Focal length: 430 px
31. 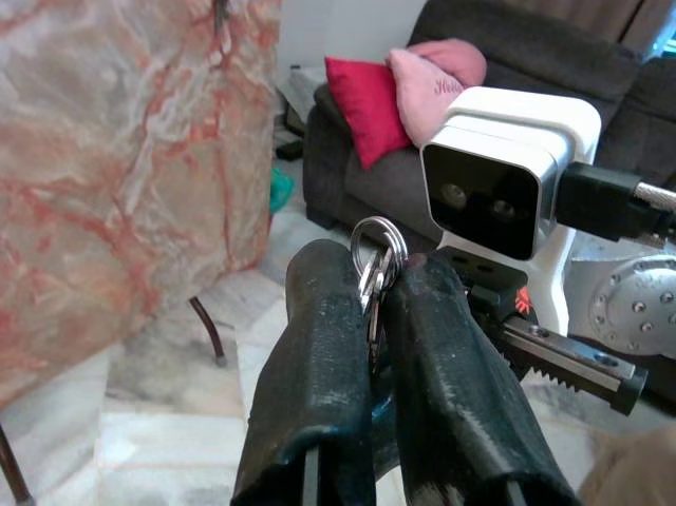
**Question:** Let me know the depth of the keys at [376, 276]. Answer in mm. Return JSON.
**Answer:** {"answer_mm": 92}

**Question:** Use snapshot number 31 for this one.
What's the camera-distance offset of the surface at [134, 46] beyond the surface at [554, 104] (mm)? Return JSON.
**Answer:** {"answer_mm": 501}

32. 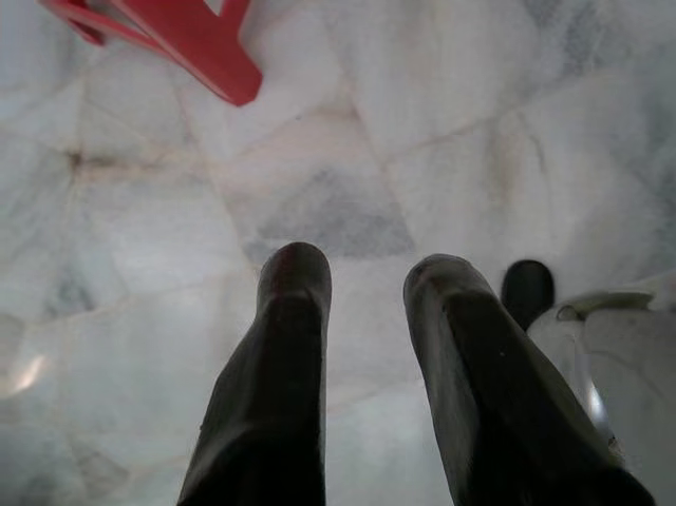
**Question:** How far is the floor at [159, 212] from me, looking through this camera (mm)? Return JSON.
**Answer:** {"answer_mm": 692}

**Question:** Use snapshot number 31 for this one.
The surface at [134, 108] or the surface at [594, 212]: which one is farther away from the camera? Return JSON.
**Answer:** {"answer": "surface at [134, 108]"}

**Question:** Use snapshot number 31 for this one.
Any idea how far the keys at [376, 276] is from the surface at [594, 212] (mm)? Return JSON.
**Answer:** {"answer_mm": 76}

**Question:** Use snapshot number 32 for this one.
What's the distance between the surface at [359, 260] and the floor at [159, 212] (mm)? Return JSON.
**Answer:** {"answer_mm": 341}

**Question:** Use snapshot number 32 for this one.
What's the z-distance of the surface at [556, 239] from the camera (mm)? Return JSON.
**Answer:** {"answer_mm": 586}

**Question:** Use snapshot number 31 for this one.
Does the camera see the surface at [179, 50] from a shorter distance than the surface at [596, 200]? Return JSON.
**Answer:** {"answer": false}

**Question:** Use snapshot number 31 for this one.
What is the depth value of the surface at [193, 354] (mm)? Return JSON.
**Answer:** {"answer_mm": 1109}

